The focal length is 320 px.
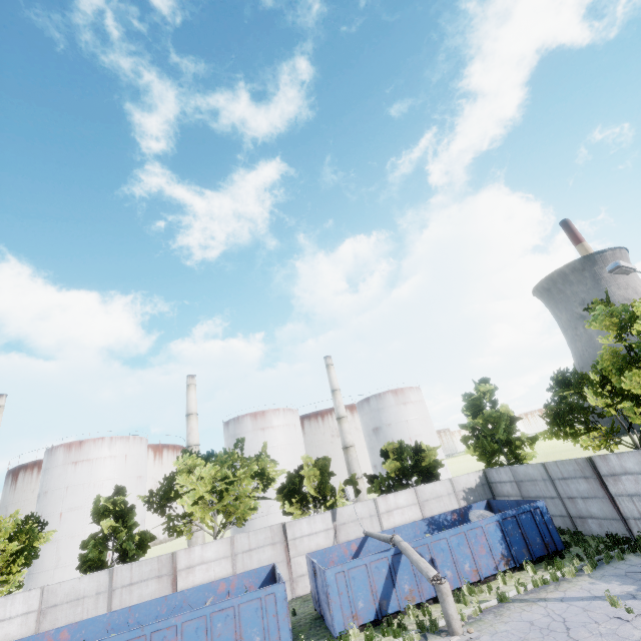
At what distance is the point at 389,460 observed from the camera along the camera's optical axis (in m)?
26.4

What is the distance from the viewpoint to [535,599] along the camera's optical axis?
11906mm

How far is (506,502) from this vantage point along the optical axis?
18562mm

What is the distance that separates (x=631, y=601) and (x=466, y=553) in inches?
218

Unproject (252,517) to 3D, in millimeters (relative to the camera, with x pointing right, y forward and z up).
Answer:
(-9492, 45000, -27633)

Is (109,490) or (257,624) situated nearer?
(257,624)

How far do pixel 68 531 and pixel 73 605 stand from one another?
32.4 metres

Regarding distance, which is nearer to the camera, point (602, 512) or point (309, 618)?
point (309, 618)

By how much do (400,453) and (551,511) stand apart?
10.4m

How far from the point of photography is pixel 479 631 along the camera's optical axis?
1072 cm

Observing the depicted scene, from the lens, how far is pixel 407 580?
13.5 metres

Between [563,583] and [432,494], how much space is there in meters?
9.90

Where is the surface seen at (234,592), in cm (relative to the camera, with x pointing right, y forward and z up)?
(-414, 1549, -1314)

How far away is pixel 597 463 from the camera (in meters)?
16.2

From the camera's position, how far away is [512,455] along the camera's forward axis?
24.8 meters

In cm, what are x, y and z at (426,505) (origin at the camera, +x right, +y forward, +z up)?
(718, 2177, -1255)

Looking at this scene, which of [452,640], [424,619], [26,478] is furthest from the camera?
[26,478]

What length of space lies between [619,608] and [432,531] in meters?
9.35

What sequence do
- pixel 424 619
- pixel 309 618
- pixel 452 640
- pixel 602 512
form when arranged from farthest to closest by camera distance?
pixel 602 512, pixel 309 618, pixel 424 619, pixel 452 640

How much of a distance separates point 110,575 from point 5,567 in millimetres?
6235

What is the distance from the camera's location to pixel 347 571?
43.2 ft

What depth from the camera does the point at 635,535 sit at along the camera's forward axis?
1491cm

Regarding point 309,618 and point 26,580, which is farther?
point 26,580
